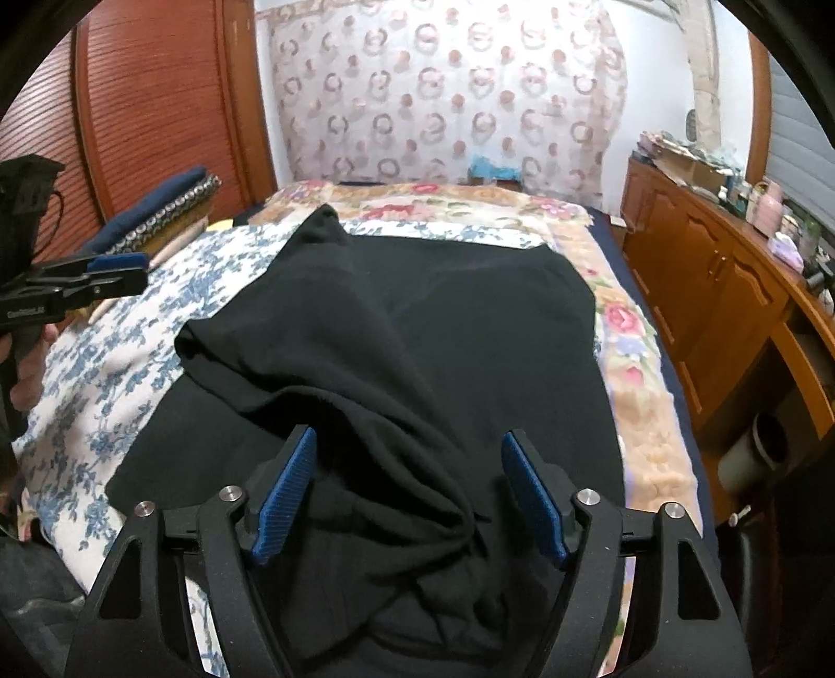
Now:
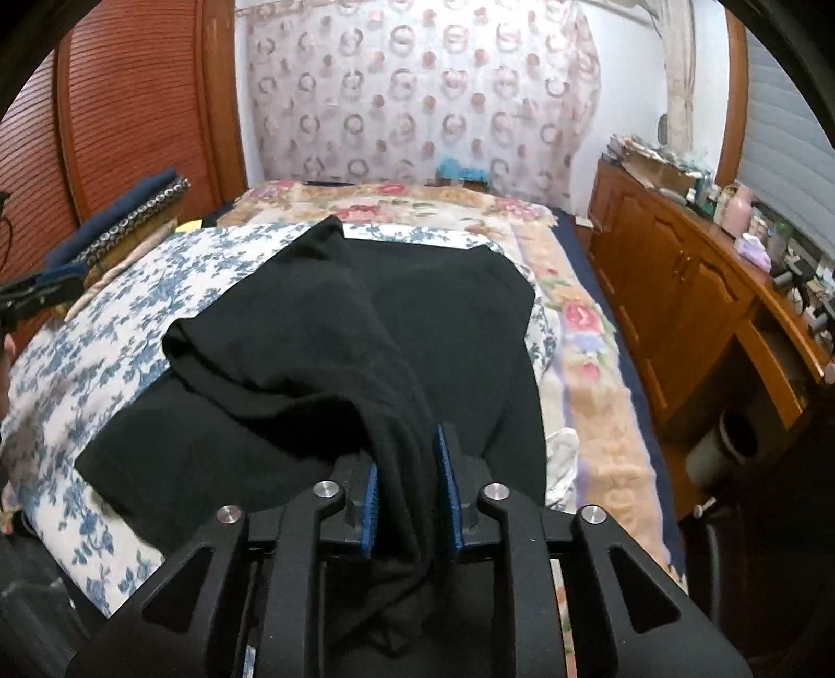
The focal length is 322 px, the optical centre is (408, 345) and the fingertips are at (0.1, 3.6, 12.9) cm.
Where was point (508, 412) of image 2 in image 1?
[577, 418]
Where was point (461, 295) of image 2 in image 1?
[528, 297]
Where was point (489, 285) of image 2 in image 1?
[555, 287]
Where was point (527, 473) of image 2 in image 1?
[601, 479]
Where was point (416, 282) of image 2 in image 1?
[481, 281]
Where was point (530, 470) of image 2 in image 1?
[605, 477]
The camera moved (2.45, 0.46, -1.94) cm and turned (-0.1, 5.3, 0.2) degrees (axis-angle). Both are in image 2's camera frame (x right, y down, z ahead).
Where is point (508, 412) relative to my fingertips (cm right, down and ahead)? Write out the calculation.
Same point in image 1: (577, 418)
Lens distortion: too large to triangulate
Depth by eye ≈ 17.6 cm
Right of the camera ≈ 5.8 cm
Down from the camera ≈ 3.9 cm
From the fingertips = (right, down, depth) - fingertips = (5.8, 3.9, 17.6) - (0.1, 3.6, 12.9) = (5.7, 0.3, 4.7) cm
Between the fingers? no
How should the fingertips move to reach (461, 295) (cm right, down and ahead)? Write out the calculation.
Same point in image 1: (528, 297)
Lens distortion: too large to triangulate
Depth by eye ≈ 23.4 cm
Right of the camera ≈ 4.0 cm
Down from the camera ≈ -3.7 cm
From the fingertips = (right, down, depth) - fingertips = (4.0, -3.7, 23.4) - (0.1, 3.6, 12.9) = (3.9, -7.3, 10.5) cm
Between the fingers? no
